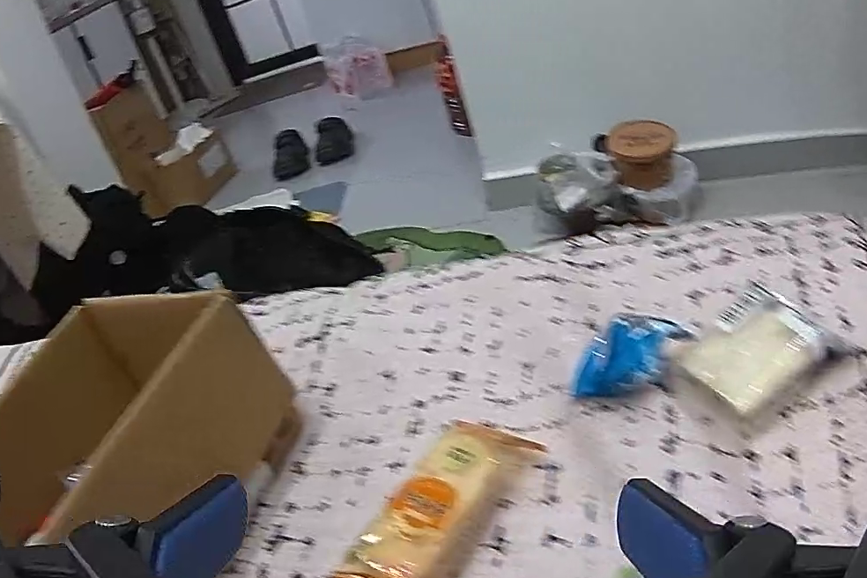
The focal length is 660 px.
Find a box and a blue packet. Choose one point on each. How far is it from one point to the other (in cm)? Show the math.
Box: pixel (200, 398), depth ≈ 31.7 cm
Blue packet: pixel (619, 354), depth ≈ 30.5 cm
Gap in the image plane ≈ 20.7 cm
Depth gap = 31.7 − 30.5 = 1.2 cm
Distance = √(gap in the image plane² + depth gap²) = √(20.7² + 1.2²) = 20.7 cm
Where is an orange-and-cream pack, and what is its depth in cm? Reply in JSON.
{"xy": [434, 521], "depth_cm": 28.3}
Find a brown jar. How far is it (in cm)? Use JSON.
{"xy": [640, 152], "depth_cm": 119.4}
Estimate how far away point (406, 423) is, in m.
0.36
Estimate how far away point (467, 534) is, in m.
0.29
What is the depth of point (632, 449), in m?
0.29
